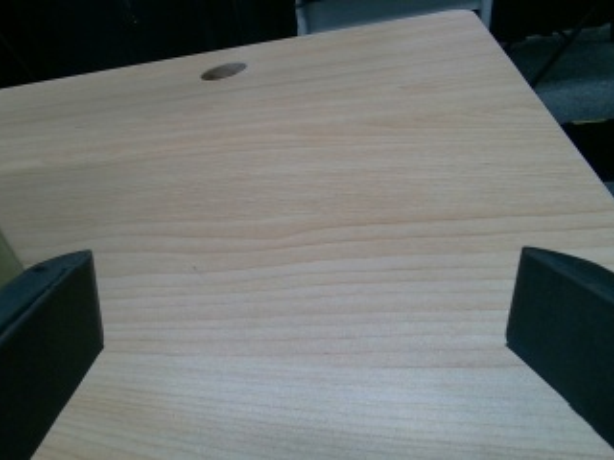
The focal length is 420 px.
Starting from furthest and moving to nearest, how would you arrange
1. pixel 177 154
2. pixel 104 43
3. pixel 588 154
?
1. pixel 104 43
2. pixel 588 154
3. pixel 177 154

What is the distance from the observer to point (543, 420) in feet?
0.407

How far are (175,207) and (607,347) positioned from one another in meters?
0.210

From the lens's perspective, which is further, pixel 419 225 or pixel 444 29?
pixel 444 29

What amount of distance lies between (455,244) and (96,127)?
1.073ft

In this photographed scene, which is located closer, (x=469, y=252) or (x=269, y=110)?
(x=469, y=252)

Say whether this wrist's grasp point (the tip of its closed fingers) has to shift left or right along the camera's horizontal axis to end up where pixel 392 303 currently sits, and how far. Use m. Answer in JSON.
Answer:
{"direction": "right", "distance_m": 0.035}

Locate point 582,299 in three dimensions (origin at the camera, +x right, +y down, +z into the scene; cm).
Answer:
(4.8, 1.2, 7.7)

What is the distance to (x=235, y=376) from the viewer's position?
0.146 meters

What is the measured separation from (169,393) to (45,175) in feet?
0.790

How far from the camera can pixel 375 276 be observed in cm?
17.5

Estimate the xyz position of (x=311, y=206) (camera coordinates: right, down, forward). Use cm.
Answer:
(0.2, -1.2, 21.9)

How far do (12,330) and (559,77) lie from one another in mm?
2042

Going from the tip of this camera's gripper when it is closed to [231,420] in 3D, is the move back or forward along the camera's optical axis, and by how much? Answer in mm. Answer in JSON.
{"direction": "forward", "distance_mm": 21}

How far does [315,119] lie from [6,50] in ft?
4.990

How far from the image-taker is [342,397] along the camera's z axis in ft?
0.445

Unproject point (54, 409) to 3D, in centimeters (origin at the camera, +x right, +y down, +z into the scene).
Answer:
(-4.5, 3.2, 6.9)

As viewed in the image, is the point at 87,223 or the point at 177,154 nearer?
the point at 87,223

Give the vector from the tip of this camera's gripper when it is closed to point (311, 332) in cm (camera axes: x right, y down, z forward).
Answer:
(0.4, 3.0, 4.4)

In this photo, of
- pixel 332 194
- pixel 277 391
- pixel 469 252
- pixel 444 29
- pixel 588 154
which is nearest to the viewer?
pixel 277 391

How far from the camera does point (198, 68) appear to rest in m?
0.455

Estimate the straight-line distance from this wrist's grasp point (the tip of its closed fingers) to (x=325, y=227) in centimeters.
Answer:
9.2

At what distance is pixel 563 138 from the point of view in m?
0.232

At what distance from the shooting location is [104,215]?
0.242 metres

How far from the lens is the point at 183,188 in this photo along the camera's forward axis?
0.830ft

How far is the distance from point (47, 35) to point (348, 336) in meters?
1.667

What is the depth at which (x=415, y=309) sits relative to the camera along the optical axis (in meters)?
0.160
